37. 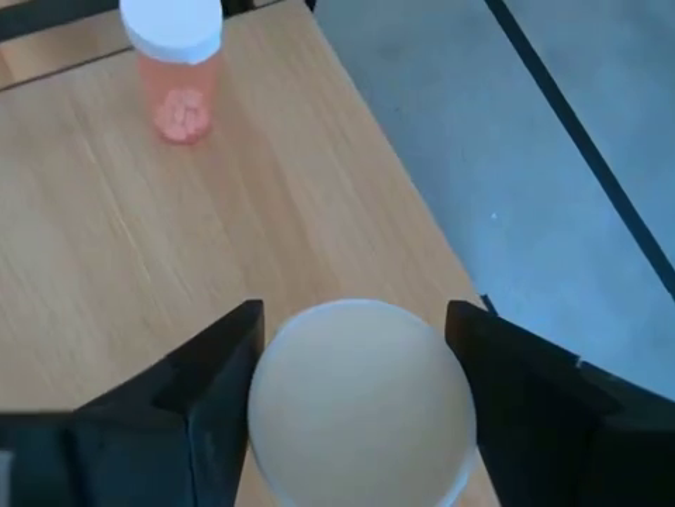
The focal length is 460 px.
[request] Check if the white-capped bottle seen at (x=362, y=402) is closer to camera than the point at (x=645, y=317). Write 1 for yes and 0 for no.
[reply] 1
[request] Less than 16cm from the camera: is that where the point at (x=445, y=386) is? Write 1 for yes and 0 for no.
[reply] 1
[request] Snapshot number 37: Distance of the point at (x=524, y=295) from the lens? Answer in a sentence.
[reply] Along the camera's viewing axis, the point at (x=524, y=295) is 129.2cm out.
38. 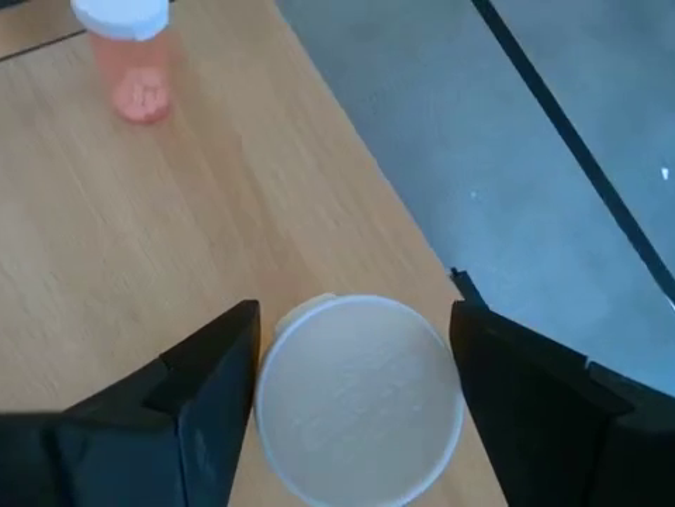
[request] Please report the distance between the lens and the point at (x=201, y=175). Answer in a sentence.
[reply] As far as I can tell, the point at (x=201, y=175) is 17.4cm from the camera.
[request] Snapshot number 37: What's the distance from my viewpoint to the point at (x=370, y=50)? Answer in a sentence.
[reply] The camera is separated from the point at (x=370, y=50) by 135.5cm.
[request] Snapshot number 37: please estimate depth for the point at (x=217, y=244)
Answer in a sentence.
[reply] The estimated depth of the point at (x=217, y=244) from the camera is 16.4cm.
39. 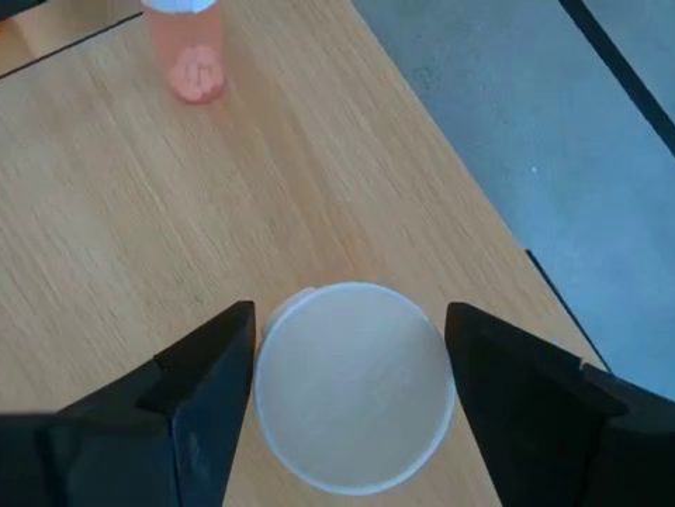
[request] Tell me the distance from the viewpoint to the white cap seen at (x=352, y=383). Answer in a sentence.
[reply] The distance from the camera to the white cap seen at (x=352, y=383) is 9.6cm.
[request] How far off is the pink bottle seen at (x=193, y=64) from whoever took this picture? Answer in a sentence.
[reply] Along the camera's viewing axis, the pink bottle seen at (x=193, y=64) is 15.4cm out.
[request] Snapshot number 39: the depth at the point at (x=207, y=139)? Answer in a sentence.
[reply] The z-distance from the camera to the point at (x=207, y=139) is 16.9cm.
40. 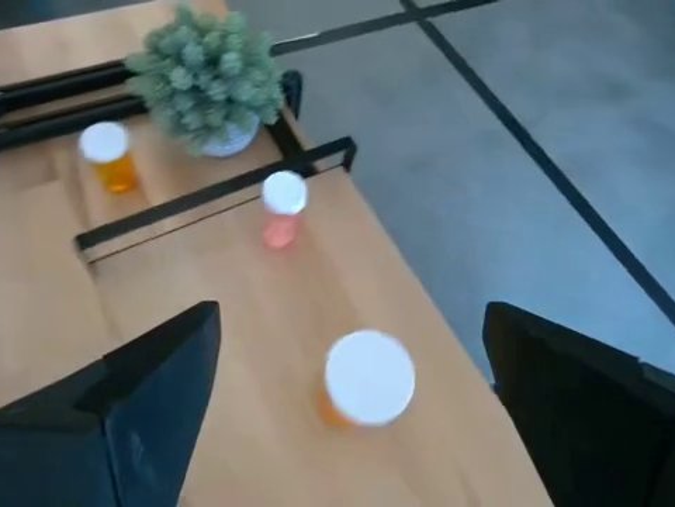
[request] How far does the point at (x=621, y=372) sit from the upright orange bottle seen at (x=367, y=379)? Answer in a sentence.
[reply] The actual distance between the upright orange bottle seen at (x=367, y=379) and the point at (x=621, y=372) is close to 16.1cm.
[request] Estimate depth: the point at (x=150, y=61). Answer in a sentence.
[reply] The distance from the camera to the point at (x=150, y=61) comes out to 42.4cm.
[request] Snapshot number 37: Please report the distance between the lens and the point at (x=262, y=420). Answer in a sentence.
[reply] The camera is separated from the point at (x=262, y=420) by 8.0cm.
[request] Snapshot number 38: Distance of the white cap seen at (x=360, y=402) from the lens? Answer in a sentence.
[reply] Looking through the camera, the white cap seen at (x=360, y=402) is about 9.7cm away.
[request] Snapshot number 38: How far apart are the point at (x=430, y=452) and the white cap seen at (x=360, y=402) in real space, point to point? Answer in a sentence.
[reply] The vector from the point at (x=430, y=452) to the white cap seen at (x=360, y=402) has a length of 1.8cm.
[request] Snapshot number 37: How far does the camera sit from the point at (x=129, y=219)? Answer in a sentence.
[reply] As far as I can tell, the point at (x=129, y=219) is 15.8cm from the camera.
